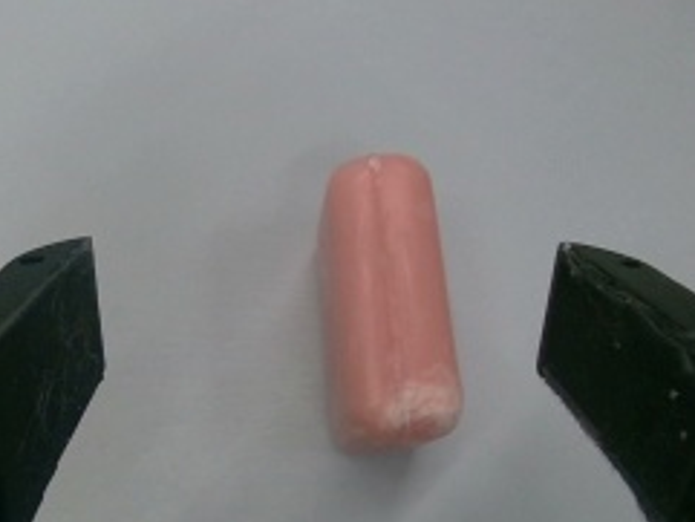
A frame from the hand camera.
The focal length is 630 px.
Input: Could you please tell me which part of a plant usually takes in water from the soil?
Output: The roots
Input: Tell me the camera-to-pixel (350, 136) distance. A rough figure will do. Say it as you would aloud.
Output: twenty-four centimetres
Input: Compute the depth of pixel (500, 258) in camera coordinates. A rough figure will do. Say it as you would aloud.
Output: twenty-two centimetres
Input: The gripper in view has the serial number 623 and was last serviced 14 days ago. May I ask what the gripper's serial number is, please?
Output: Serial number 623
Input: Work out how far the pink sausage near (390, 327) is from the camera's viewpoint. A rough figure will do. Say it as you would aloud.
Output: sixteen centimetres
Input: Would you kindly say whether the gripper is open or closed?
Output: The gripper is open, with its jaws well apart.
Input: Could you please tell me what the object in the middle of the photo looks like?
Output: It looks like a pink sausage, possibly a toy one.
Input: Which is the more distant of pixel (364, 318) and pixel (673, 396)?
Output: pixel (364, 318)
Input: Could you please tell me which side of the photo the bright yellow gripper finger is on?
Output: Neither gripper finger is bright yellow; both are black, with one on each side of the photo.
